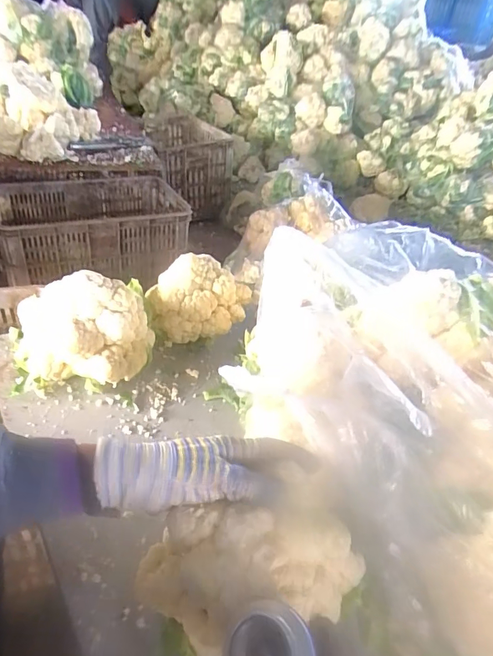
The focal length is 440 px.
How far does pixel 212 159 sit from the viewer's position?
197.3cm

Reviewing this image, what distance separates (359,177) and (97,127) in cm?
170.4

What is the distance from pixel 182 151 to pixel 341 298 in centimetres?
147.4

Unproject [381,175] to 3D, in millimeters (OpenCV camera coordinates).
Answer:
(727, -814, 2726)

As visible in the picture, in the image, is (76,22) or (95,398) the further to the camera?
(76,22)

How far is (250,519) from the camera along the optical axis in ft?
0.97

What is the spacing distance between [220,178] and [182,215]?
0.78 meters

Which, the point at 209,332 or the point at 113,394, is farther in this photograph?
the point at 209,332

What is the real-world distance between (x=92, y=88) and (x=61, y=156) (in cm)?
89.4

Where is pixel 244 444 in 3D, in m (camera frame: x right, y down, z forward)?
(-0.003, 0.095, 0.344)

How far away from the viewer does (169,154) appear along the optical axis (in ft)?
6.05

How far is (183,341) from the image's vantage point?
0.65 metres

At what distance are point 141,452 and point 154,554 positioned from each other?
0.10 m

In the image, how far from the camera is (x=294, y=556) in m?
0.28

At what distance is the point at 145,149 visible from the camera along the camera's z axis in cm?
139.5

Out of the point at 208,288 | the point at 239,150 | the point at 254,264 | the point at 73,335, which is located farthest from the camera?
the point at 239,150

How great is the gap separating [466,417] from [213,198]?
5.593 feet

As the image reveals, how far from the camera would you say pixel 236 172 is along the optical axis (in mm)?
2669

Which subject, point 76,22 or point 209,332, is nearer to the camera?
point 209,332

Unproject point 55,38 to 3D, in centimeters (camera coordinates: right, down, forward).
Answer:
(-73.0, -106.0, 177.4)

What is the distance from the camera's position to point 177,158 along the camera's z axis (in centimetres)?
186.2

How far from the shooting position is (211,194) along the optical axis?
1.95 m

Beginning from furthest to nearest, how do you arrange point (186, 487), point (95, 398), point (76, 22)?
point (76, 22) > point (95, 398) > point (186, 487)
